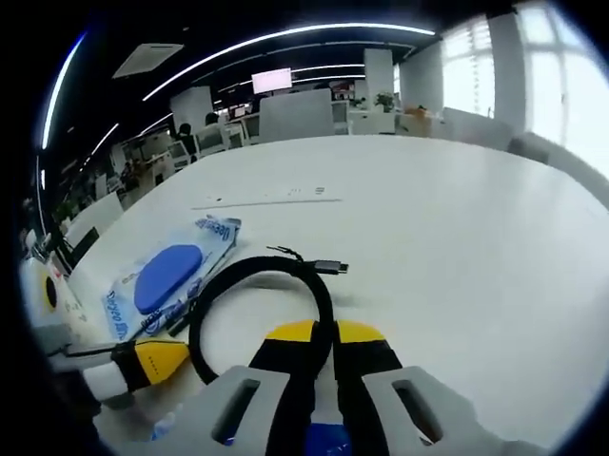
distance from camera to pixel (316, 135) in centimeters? 103.2 centimeters.
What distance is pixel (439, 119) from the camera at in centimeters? 222.3 centimeters.
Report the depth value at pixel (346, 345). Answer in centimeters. 8.0 centimeters.
